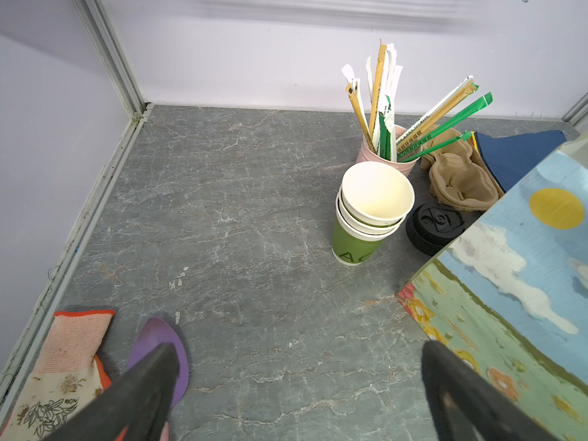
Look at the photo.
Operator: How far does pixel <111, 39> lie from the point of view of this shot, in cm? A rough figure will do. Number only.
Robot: 51
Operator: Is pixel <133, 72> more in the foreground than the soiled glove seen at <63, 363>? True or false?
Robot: False
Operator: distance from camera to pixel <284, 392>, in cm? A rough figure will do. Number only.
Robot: 31
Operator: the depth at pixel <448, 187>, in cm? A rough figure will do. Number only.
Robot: 49
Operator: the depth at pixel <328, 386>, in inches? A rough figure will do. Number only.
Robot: 12
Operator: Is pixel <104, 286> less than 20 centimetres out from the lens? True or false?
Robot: False
